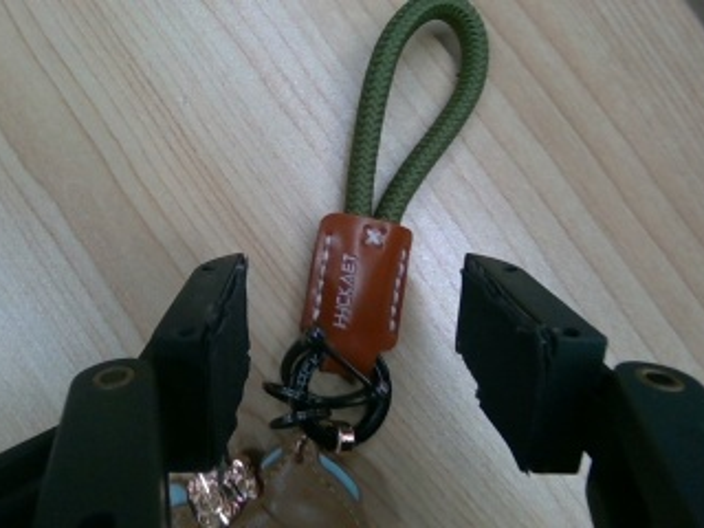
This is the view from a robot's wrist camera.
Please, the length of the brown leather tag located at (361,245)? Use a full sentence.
The longest visible dimension of the brown leather tag located at (361,245) is 1.3 inches.

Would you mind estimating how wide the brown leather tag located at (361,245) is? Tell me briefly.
The brown leather tag located at (361,245) measures 0.9 inches across.

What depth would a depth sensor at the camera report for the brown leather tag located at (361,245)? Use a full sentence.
The photo places the brown leather tag located at (361,245) at a depth of 4.7 inches.

